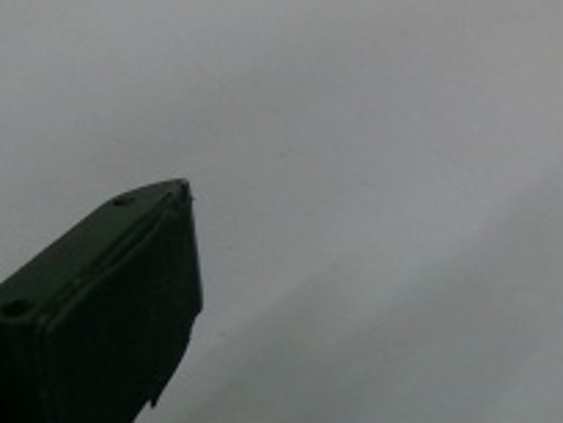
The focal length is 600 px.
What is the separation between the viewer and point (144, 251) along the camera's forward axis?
8.2 centimetres

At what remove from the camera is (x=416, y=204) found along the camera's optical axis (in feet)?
0.466

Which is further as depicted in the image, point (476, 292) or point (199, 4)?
point (199, 4)

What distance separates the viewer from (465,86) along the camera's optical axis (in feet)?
0.518

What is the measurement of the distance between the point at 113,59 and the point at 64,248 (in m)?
0.107

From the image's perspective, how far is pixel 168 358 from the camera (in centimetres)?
9.0

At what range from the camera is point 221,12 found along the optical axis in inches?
7.05

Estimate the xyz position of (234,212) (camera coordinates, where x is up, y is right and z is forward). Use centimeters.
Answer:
(0.0, -1.0, 14.6)

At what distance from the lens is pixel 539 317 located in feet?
0.411

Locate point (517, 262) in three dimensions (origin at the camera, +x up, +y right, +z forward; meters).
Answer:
(-0.012, 0.054, 0.132)

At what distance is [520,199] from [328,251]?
49 millimetres

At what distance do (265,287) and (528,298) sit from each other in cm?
5.9

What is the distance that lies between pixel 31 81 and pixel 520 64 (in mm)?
134

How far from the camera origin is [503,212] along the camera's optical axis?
138 mm

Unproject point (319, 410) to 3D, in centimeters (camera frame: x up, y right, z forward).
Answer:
(-4.0, 0.8, 12.2)

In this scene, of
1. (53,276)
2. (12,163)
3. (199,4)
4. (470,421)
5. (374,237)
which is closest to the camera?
(53,276)

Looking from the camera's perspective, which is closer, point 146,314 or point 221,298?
point 146,314

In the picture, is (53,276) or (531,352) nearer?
(53,276)

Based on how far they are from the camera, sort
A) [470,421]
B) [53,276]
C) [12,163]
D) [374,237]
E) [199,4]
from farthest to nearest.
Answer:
1. [199,4]
2. [12,163]
3. [374,237]
4. [470,421]
5. [53,276]

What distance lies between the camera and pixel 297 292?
135mm

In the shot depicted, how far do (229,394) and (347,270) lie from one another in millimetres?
35

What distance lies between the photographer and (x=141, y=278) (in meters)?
0.082

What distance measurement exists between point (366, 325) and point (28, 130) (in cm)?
9.9
